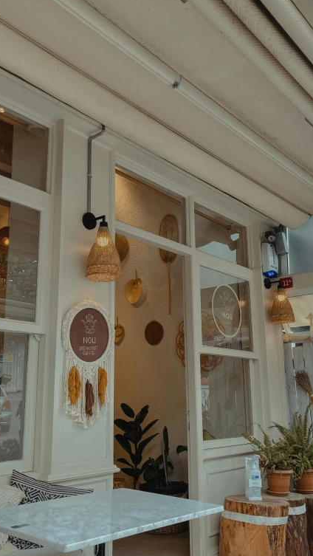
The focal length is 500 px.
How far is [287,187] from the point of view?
426 cm

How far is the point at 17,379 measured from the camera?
115 inches

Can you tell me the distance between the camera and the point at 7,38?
2.56 m

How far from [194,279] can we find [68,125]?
169 cm

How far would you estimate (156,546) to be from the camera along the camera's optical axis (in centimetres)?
437

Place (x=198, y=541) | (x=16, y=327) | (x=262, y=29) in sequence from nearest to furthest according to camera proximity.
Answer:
(x=262, y=29) → (x=16, y=327) → (x=198, y=541)

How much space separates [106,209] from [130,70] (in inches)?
39.5

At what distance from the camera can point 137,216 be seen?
3955 millimetres

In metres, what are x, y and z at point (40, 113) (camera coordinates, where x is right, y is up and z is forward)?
(-0.76, 1.08, 3.28)

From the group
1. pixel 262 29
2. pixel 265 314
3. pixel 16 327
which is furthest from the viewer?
pixel 265 314

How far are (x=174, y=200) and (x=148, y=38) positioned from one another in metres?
1.85

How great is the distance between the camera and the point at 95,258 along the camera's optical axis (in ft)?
10.2

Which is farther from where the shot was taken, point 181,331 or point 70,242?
point 181,331

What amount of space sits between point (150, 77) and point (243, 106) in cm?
65

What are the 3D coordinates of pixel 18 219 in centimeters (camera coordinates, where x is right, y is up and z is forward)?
(-85, 36, 308)

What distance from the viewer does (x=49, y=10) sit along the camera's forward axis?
2.44 m

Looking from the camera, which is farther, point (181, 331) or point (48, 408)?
point (181, 331)

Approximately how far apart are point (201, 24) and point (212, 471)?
3.29 m

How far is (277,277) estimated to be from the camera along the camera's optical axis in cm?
513

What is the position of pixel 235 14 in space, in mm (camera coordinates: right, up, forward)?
(373, 1239, 2344)

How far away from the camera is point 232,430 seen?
4.49 metres

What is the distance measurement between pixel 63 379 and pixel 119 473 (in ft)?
9.70
